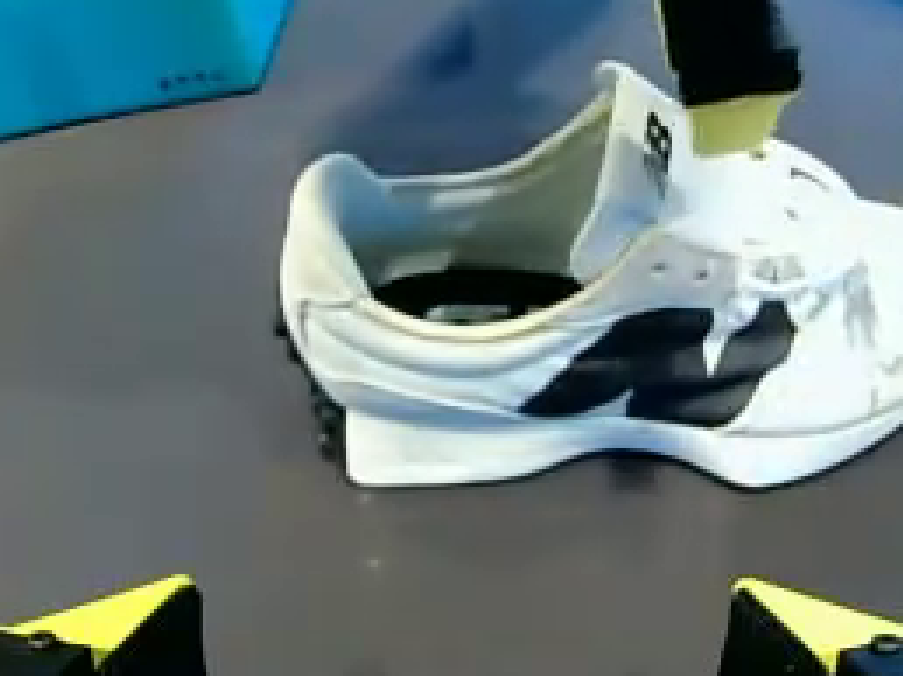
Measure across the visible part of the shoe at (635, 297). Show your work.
Actual size ≈ 13.4 cm
Edges: (635, 75), (635, 450)
Apparent size = 450 − 75 = 375 px
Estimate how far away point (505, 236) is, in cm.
28.1
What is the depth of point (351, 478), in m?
0.282
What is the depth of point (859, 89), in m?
0.429
